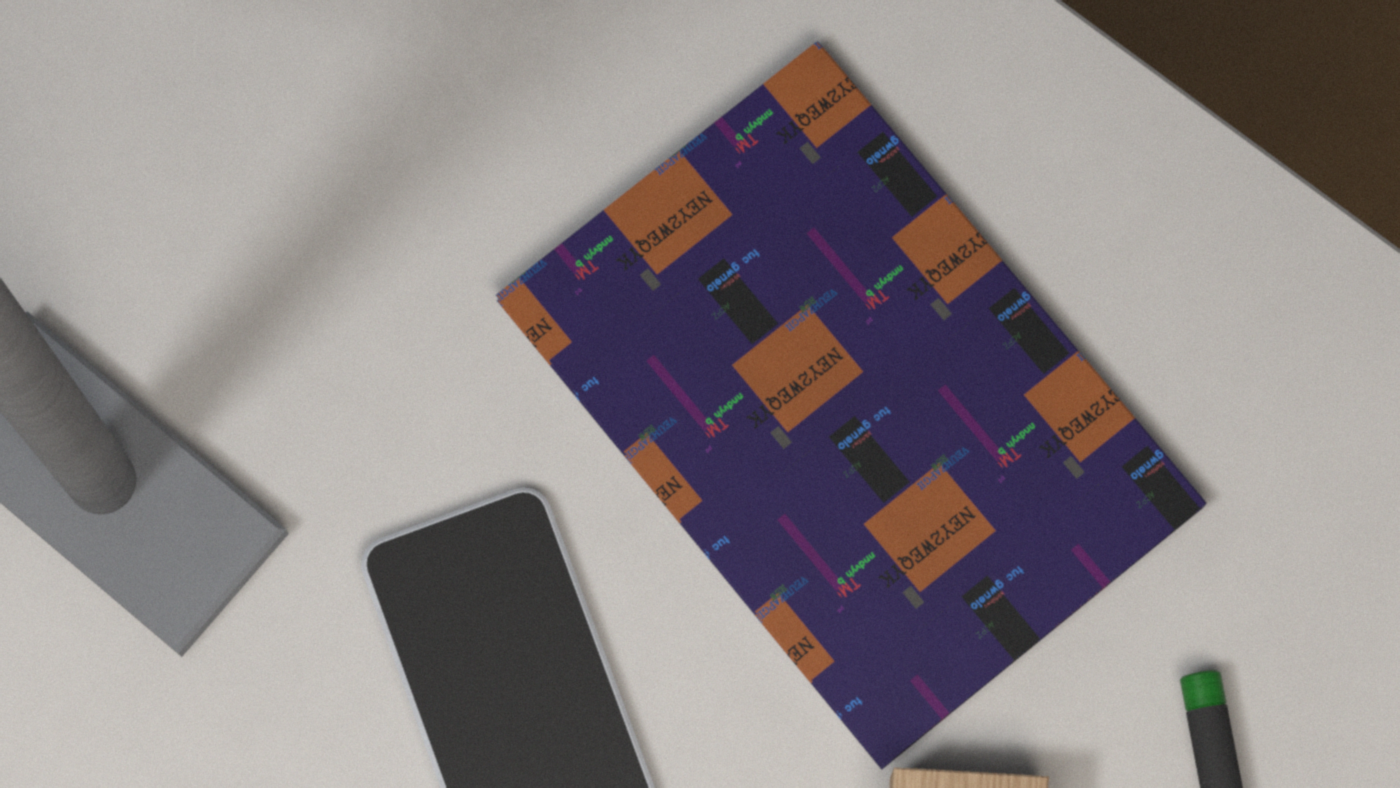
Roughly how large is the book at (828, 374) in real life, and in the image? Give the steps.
Real size ≈ 22.5 cm
Opposite edges: (658, 166), (1044, 636)
Size in the image = √((1044 - 658)² + (636 - 166)²) = 608 px
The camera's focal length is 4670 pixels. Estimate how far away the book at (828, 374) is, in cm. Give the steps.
Depth = focal length · real size / size in the image = 4670 · 22.5 / 608 = 172.8 cm
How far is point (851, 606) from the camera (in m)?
1.70
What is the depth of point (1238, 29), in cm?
269.8
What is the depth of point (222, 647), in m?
1.71
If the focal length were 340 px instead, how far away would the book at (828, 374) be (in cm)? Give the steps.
Depth = focal length · real size / size in the image = 340 · 22.5 / 608 = 12.6 cm
